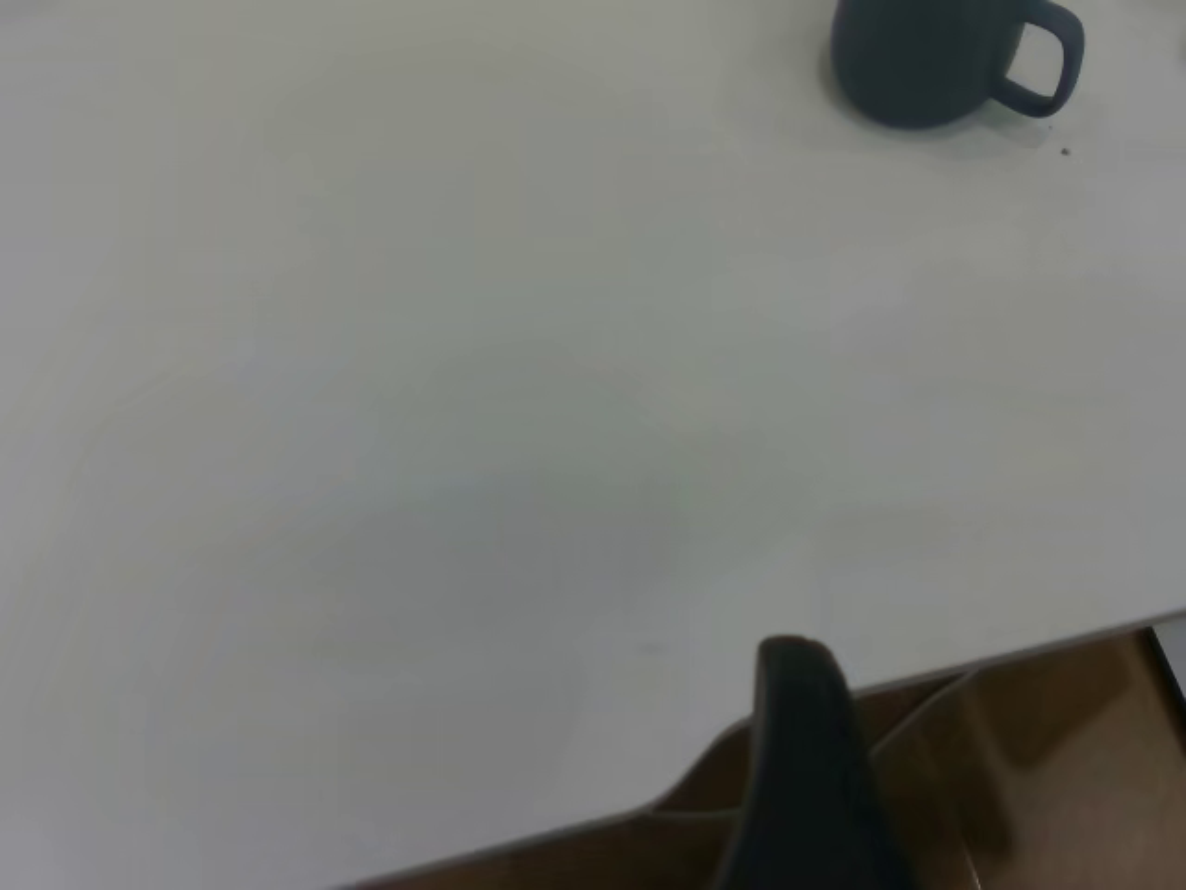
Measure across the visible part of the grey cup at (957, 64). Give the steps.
Real size ≈ 12.1 cm
Edges: (831, 64), (1083, 64)
Apparent size = 1083 − 831 = 252 px
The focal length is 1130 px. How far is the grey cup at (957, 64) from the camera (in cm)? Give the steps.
Distance from the camera = focal length × real size ÷ apparent size = 1130 × 12.1 ÷ 252 = 54.3 cm
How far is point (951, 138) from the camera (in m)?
0.59
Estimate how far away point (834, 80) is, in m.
0.61
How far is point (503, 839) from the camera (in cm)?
43.8
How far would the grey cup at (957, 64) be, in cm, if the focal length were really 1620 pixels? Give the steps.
Distance from the camera = focal length × real size ÷ apparent size = 1620 × 12.1 ÷ 252 = 77.8 cm
